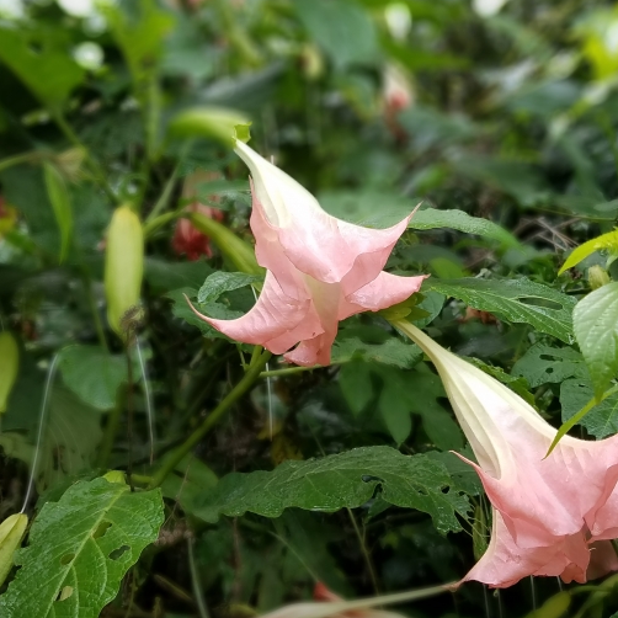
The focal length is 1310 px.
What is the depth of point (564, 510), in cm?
85.7
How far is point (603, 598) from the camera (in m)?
1.035
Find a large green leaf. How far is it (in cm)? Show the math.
Location: (341, 488)
Opposite edges: (198, 497), (452, 483)
Size in the image = √((452 - 198)² + (497 - 483)²) = 254 px
Real size ≈ 18.6 cm
Distance = focal length · real size / size in the image = 1310 · 18.6 / 254 = 95.9 cm
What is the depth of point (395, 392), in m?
1.071
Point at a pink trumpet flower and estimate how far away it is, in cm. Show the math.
Location: (543, 484)
Opposite edges: (403, 321), (617, 565)
Size in the image = √((617 - 403)² + (565 - 321)²) = 325 px
Real size ≈ 21.4 cm
Distance = focal length · real size / size in the image = 1310 · 21.4 / 325 = 86.3 cm
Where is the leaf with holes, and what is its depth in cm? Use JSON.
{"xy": [70, 570], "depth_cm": 91.4}
